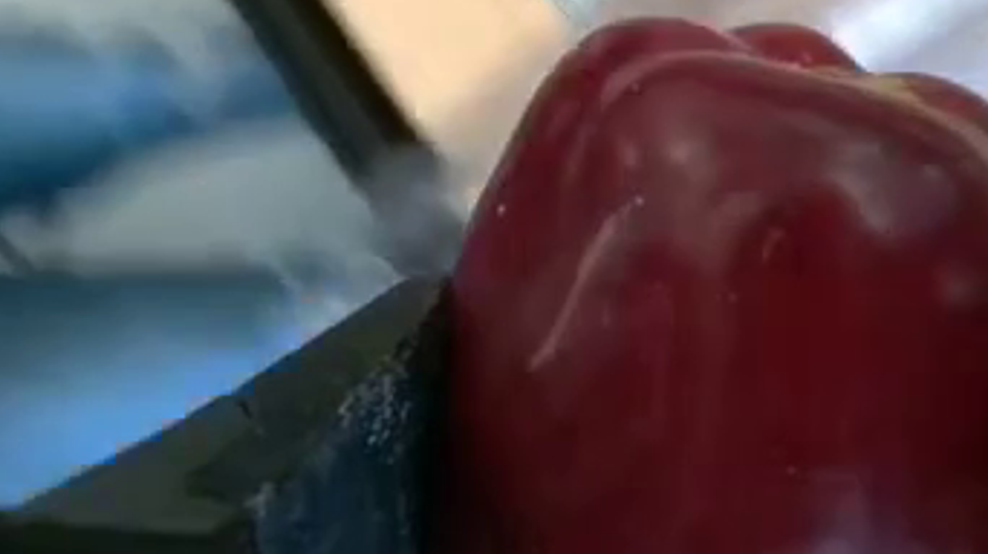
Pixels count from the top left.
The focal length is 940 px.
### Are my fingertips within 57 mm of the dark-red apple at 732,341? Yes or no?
yes

